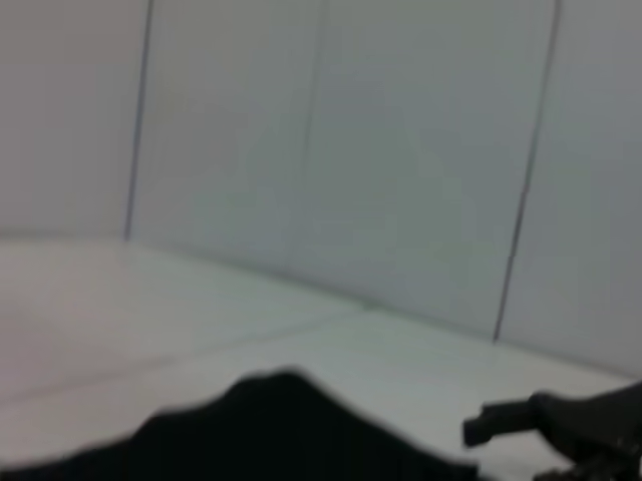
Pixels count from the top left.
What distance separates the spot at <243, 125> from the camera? 1.025 metres
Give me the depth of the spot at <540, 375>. 0.709 metres
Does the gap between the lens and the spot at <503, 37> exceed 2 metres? no
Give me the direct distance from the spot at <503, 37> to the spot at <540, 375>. 0.439 metres
